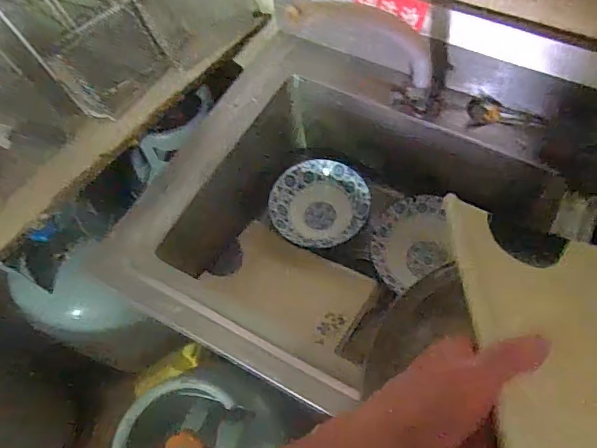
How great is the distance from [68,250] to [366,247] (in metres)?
0.592

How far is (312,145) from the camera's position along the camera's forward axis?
3.221 ft

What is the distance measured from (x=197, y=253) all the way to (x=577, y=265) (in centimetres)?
57.3

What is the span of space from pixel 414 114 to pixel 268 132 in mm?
271

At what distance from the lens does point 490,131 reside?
31.49 inches

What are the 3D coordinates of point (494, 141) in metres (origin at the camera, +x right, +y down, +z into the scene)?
(0.335, -0.140, 0.802)

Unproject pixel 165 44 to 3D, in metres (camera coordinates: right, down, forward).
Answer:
(-0.259, -0.349, 0.935)

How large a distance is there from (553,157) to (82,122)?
0.861 meters

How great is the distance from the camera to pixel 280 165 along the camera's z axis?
962mm

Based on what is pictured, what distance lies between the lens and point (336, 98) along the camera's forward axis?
0.898 m

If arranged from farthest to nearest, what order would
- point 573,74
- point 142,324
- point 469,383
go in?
point 142,324
point 573,74
point 469,383

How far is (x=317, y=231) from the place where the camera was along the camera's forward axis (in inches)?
36.65

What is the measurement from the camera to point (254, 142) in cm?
86.1

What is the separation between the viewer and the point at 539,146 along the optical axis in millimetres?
772

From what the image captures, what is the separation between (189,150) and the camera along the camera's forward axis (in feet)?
2.690

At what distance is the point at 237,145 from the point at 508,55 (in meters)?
0.462

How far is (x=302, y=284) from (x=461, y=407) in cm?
61.4

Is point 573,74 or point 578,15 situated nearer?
point 578,15

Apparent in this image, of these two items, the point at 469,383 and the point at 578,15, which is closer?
the point at 469,383

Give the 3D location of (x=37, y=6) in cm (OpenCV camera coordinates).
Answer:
(-50.8, -42.4, 94.6)

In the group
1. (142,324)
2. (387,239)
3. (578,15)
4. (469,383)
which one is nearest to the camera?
(469,383)

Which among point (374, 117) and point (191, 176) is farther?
point (374, 117)

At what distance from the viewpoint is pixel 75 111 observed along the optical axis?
3.066 feet
